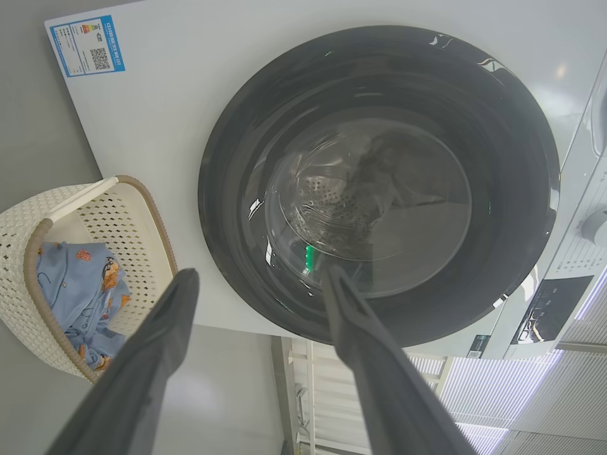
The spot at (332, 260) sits fifty-six centimetres from the camera.
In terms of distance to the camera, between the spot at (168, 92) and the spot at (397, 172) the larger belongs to the spot at (397, 172).
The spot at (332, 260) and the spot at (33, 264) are forty-three centimetres apart.
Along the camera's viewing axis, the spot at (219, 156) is forty-two centimetres out.
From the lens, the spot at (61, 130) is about forty-five centimetres away.
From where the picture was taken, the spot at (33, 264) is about thirty-one centimetres away.
